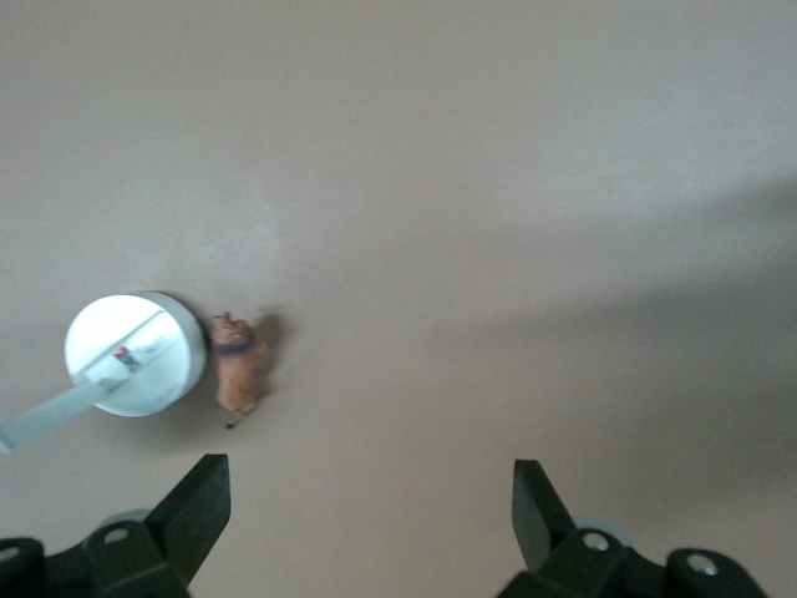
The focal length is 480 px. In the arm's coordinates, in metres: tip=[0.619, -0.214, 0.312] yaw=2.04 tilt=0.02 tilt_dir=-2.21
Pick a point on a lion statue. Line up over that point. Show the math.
Lion statue: at (237, 369)
Where the gripper would land: (395, 345)
Gap right in the image ≈ -0.140 m
Gap up in the image ≈ -0.011 m
Image right, in the arm's axes = (cos(yaw), sin(yaw)) = (cos(2.04), sin(2.04)) = (-0.452, 0.892)
Image up, in the arm's axes = (-sin(yaw), cos(yaw)) = (-0.892, -0.452)
Move = gap right × image right + gap up × image up = -0.140 × (-0.452, 0.892) + (-0.011) × (-0.892, -0.452) = (0.073, -0.120) m
Goal = tip + move = (0.619, -0.214) + (0.073, -0.120) = (0.692, -0.334) m
Distance to move = √(0.073² + (-0.120)²) = 0.140 m
Lined up to begin with (within 0.02 m)? 0.140 ≥ 0.02, so no
